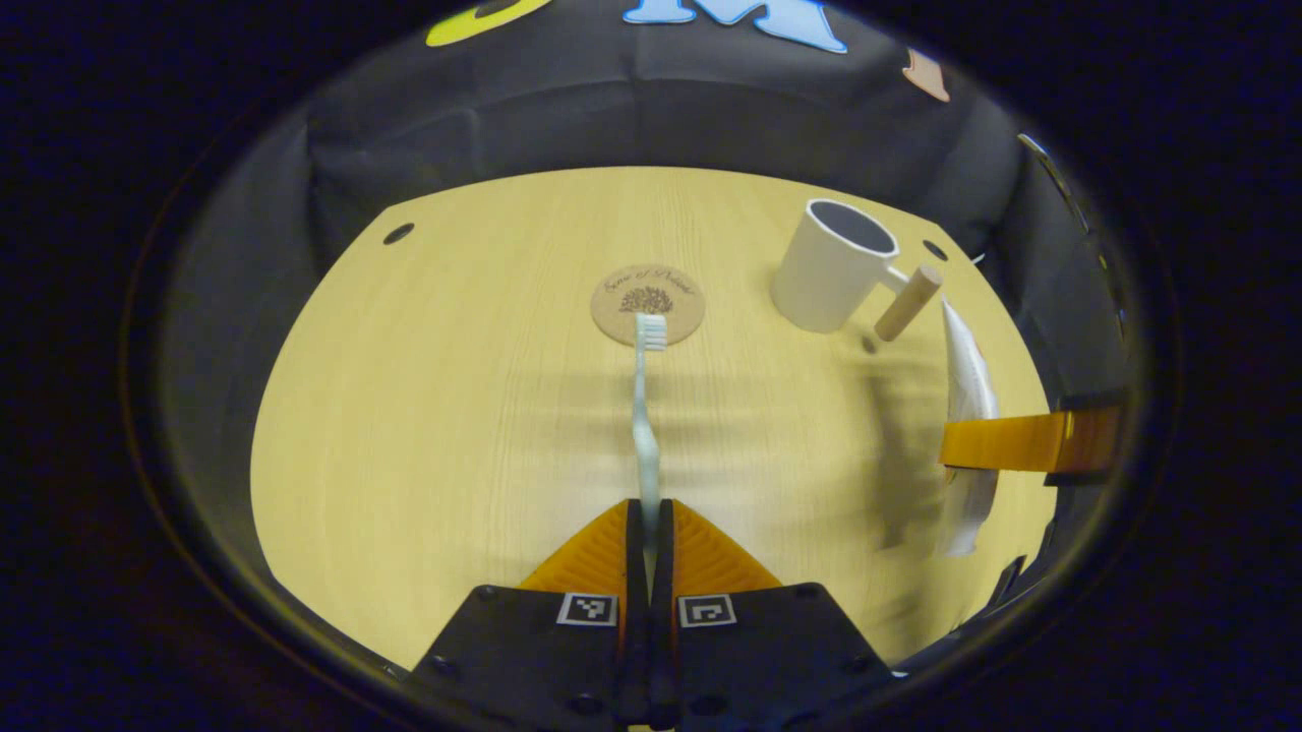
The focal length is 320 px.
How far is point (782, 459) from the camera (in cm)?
18.7
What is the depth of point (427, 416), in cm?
19.2
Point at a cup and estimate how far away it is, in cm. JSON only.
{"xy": [829, 266], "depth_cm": 18.9}
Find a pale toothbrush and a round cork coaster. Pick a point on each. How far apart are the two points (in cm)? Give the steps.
Pale toothbrush: pixel (647, 462), depth ≈ 13.3 cm
Round cork coaster: pixel (648, 303), depth ≈ 24.6 cm
Difference across the image ≈ 10.4 cm
Depth difference = 24.6 − 13.3 = 11.3 cm
Total distance = √(difference across the image² + depth difference²) = √(10.4² + 11.3²) = 15.4 cm
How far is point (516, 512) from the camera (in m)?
0.16
